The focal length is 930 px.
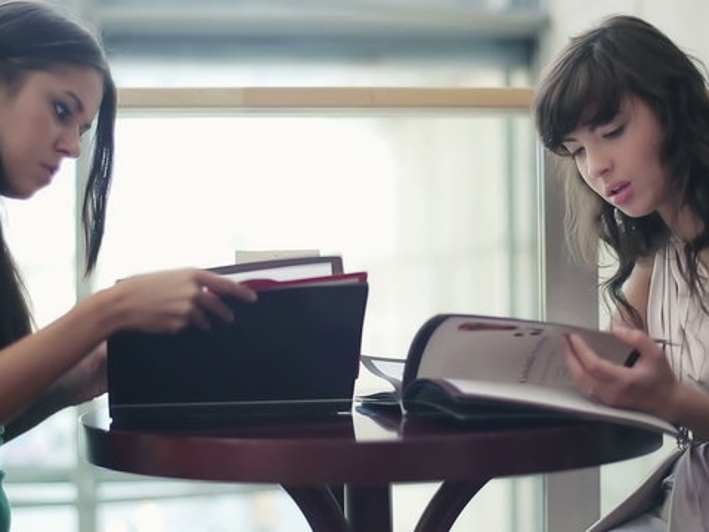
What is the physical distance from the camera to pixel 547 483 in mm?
1714

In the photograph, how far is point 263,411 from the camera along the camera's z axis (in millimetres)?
1017

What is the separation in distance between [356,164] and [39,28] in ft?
9.46

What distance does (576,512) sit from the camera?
1717mm

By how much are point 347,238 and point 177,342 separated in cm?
301

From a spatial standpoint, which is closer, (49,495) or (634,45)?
(634,45)

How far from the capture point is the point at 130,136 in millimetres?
3234

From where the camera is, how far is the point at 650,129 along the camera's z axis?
1297 millimetres

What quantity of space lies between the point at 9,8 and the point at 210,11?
318cm

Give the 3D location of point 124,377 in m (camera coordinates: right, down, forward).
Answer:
(-0.26, 0.13, 1.05)

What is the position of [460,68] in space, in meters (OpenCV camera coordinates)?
(0.51, -0.96, 4.54)

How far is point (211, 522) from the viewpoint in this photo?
3529 millimetres

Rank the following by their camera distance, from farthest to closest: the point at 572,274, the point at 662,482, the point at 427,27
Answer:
the point at 427,27 → the point at 572,274 → the point at 662,482

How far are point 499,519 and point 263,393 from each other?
9.79ft

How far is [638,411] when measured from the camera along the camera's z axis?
3.16 ft

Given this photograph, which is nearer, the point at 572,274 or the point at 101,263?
the point at 572,274

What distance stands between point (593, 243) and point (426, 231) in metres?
2.62

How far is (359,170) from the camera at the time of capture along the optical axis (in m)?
4.02

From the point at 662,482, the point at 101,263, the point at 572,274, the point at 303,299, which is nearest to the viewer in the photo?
the point at 303,299

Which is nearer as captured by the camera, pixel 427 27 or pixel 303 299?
pixel 303 299

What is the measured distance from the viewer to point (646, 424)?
0.89 meters

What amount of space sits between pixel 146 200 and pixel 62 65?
244 cm

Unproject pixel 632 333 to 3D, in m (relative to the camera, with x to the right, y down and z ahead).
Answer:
(0.28, 0.07, 0.95)
